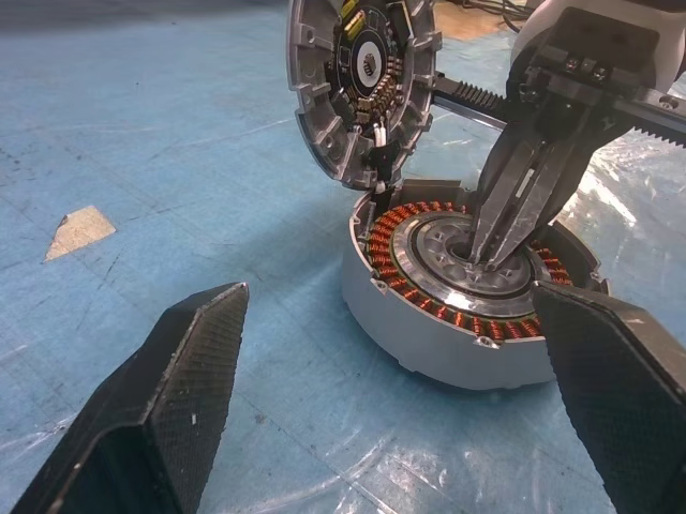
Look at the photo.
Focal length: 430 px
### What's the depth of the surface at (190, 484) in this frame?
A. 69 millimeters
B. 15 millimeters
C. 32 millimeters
A.

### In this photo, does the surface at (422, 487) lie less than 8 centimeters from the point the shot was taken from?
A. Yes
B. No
B.

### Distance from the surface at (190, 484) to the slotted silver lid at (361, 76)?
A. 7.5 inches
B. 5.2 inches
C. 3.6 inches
B.

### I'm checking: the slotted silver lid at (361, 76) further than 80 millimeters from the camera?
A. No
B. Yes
B.

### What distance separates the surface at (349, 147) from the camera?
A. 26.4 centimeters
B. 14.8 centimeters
B.

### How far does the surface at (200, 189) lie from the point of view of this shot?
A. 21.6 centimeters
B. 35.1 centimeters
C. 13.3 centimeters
A.

